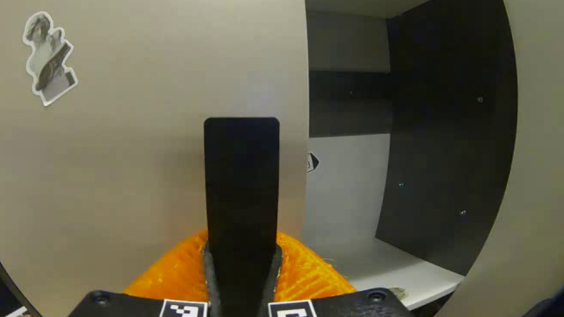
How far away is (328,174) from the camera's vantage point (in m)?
0.470

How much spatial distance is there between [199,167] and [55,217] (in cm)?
10.5

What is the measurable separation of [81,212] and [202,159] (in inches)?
3.40

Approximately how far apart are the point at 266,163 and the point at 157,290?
0.073 meters

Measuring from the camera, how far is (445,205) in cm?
33.3

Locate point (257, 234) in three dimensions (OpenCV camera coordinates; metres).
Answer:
(-0.010, 0.039, 0.120)

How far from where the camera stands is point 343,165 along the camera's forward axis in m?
0.472

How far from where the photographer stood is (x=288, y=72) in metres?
0.136

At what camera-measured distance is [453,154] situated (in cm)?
31.3

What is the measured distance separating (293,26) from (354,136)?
0.353 m

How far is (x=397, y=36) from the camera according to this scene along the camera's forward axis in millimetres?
395

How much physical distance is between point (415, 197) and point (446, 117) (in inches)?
6.09

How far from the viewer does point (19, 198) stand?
11.9 cm

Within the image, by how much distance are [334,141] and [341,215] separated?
160 mm

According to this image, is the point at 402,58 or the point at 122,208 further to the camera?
the point at 402,58

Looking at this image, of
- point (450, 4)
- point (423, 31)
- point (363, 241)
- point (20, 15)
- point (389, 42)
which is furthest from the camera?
point (363, 241)

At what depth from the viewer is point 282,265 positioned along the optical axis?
0.113 meters

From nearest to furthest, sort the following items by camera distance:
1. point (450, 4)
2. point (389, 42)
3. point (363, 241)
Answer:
point (450, 4) → point (389, 42) → point (363, 241)

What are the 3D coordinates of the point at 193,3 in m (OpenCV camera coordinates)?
(-0.045, -0.090, 0.117)

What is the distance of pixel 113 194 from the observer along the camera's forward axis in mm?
133

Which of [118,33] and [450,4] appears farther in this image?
[450,4]

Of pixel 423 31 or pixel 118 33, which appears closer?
pixel 118 33

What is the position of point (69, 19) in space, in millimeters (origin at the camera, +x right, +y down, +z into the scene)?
(-117, -83, 100)
